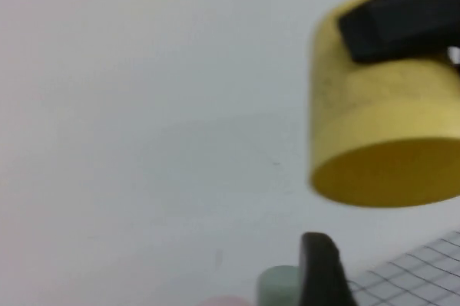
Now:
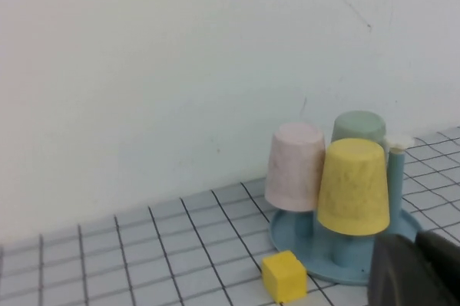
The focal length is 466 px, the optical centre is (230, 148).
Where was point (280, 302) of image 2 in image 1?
out of view
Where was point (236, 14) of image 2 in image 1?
[128, 162]
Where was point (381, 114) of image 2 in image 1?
hidden
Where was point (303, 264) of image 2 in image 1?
out of view
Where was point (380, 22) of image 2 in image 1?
[293, 162]
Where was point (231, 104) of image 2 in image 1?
[127, 271]
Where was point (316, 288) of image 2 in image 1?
out of view
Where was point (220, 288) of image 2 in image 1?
out of view
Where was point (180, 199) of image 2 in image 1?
out of view
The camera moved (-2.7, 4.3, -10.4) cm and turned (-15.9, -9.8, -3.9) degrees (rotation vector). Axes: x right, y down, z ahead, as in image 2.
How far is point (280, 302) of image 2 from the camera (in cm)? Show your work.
In image 1: out of view, so can't triangulate
Depth by eye ≈ 47.6 cm
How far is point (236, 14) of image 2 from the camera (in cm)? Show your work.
In image 1: (128, 162)
Lens distortion: small
Without the rotation = (128, 162) rotated by (15.9, 9.8, 3.9) degrees = (212, 27)
Disparity in x = 212 - 236 = -24 px
Pixels from centre = 212 - 230 = -18 px
Depth = (focal length · move right - pixels from centre · move ahead) / disparity = (466 · (-2.7) - (-18) · (-10.4)) / (-24) = (-1258.2 - 187.2) / (-24) = -1445.4 / (-24) = 60.2 cm
